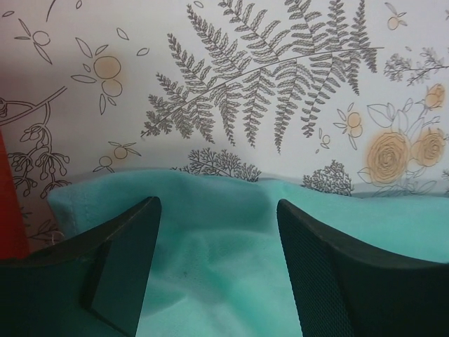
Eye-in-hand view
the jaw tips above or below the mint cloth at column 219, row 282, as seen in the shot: above
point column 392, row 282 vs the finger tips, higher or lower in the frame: lower
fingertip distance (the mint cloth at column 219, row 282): 57 mm
